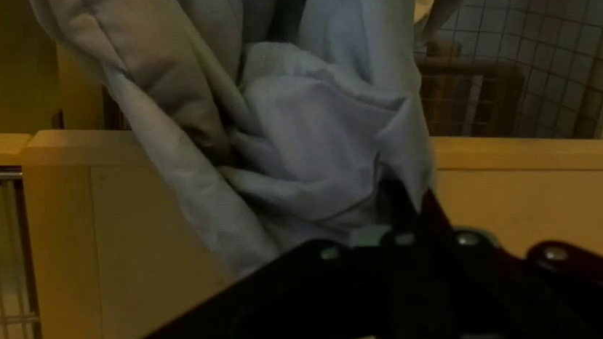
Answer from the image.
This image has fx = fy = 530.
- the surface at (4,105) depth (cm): 88.3
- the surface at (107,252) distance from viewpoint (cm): 41.9
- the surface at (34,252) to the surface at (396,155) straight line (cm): 34.9
